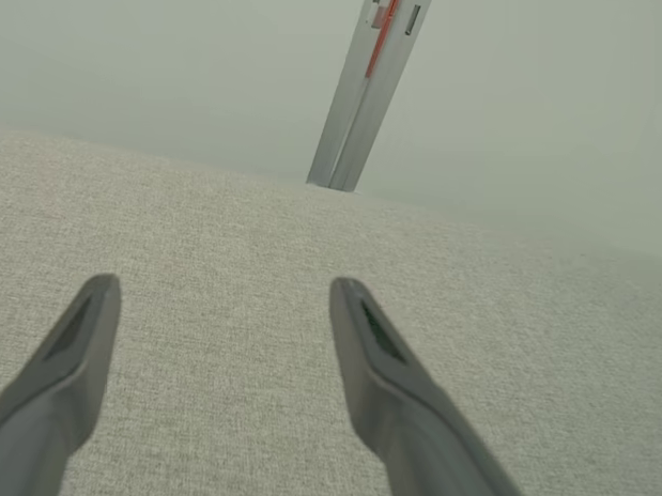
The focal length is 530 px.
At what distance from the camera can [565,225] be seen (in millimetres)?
892

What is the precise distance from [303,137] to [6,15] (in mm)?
419

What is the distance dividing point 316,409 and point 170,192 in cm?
20.0

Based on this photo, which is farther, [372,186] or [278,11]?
[372,186]

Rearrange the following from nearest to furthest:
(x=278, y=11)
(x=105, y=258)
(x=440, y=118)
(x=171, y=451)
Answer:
1. (x=171, y=451)
2. (x=105, y=258)
3. (x=278, y=11)
4. (x=440, y=118)

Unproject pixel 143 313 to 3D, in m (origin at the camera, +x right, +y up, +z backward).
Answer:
(-0.091, -0.032, -0.246)

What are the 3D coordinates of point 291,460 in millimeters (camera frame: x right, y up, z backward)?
(-15, -85, -209)

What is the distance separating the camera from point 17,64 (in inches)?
24.35

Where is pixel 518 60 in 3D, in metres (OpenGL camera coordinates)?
(0.235, 0.242, -0.741)

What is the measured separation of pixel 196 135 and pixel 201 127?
0.54 inches

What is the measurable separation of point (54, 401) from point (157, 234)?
251 millimetres

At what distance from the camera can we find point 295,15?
2.158 ft

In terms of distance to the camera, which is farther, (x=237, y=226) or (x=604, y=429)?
(x=237, y=226)

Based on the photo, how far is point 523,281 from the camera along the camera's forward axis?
40.7 cm

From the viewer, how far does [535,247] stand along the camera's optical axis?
0.49 metres

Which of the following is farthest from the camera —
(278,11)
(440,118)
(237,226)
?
(440,118)

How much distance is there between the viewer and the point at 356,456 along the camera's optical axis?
0.22 m

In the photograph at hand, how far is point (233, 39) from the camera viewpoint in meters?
0.66

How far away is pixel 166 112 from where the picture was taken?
689 mm

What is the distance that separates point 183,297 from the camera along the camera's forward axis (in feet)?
0.87

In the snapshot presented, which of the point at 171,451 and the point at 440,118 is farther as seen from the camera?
the point at 440,118

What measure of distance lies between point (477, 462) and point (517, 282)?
35.0 centimetres

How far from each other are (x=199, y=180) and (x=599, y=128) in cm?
63.0
